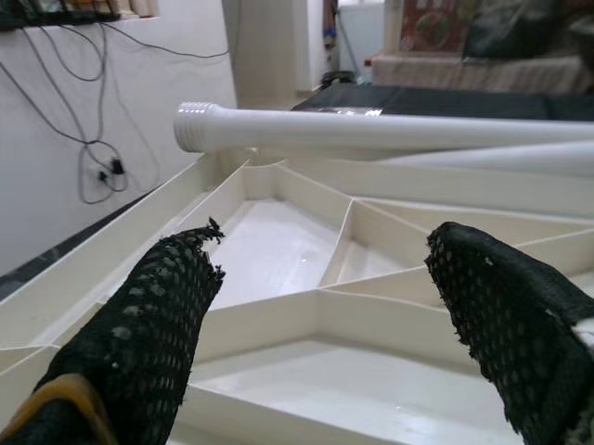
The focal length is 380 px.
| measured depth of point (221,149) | 30.3 cm |
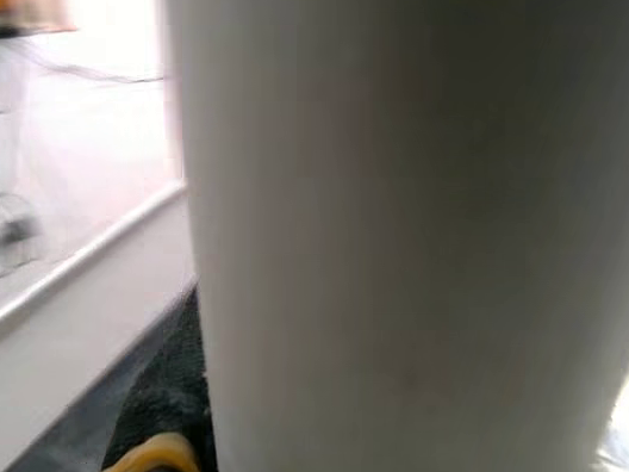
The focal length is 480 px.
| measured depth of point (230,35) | 5.0 cm |
